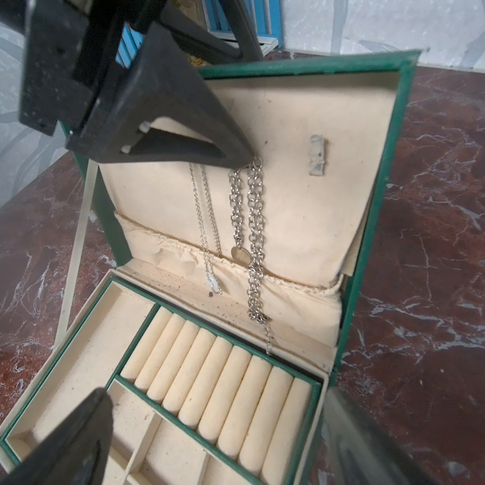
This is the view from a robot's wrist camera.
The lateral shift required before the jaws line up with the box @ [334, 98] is 5.1 cm to the right.
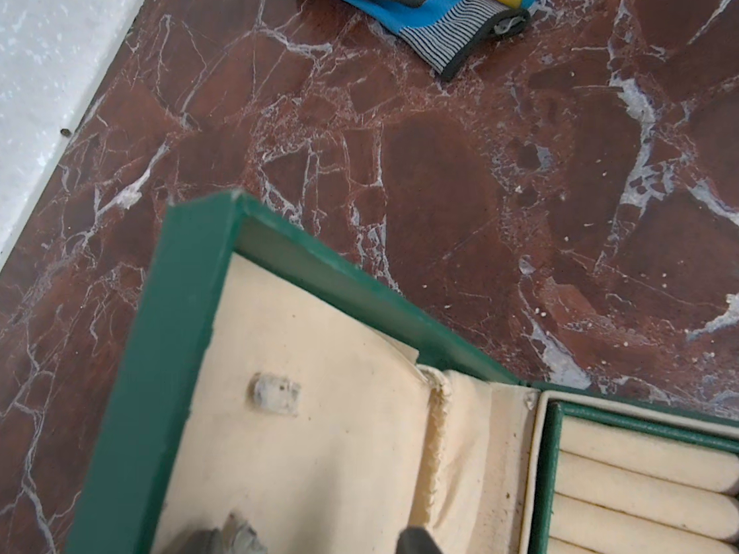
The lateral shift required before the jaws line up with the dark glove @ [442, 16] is 10.2 cm to the right.
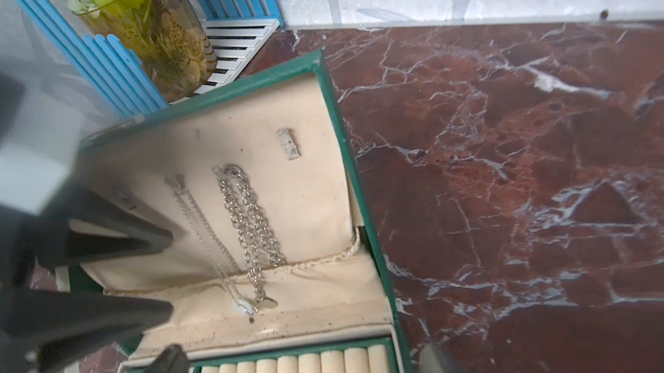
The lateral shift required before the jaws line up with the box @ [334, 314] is 2.0 cm to the right.
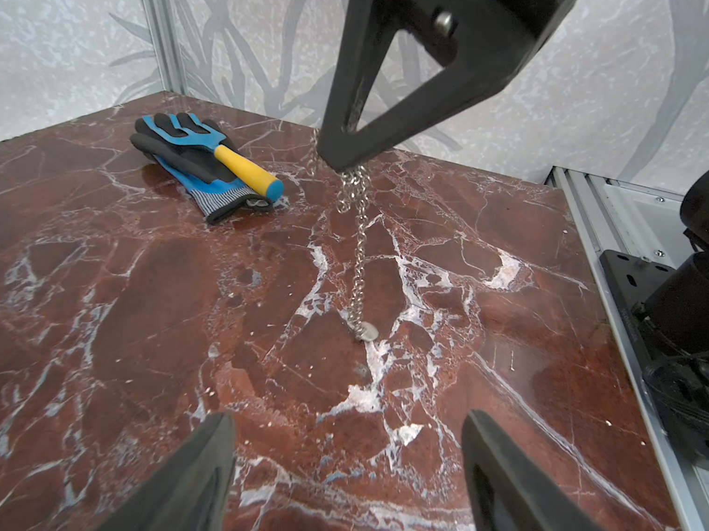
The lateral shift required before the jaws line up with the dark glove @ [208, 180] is 15.6 cm to the left.
